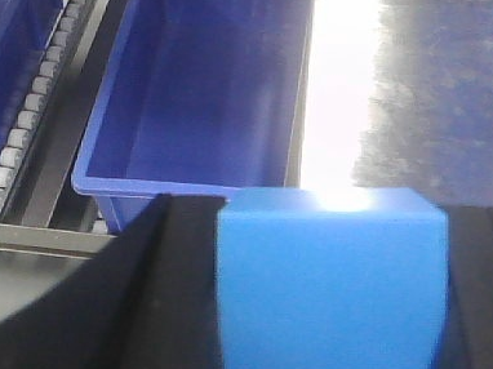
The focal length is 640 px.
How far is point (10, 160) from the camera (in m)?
0.988
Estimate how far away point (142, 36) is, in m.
1.051
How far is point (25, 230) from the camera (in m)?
0.931
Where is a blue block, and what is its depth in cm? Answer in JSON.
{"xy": [333, 278], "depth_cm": 9.1}
